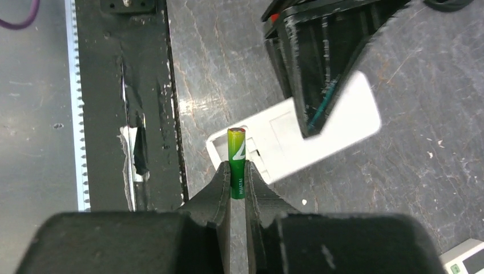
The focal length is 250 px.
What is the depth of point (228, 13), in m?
0.352
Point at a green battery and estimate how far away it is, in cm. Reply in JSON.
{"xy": [236, 133], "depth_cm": 13.0}
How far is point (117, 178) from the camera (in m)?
0.307
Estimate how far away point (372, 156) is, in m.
0.348
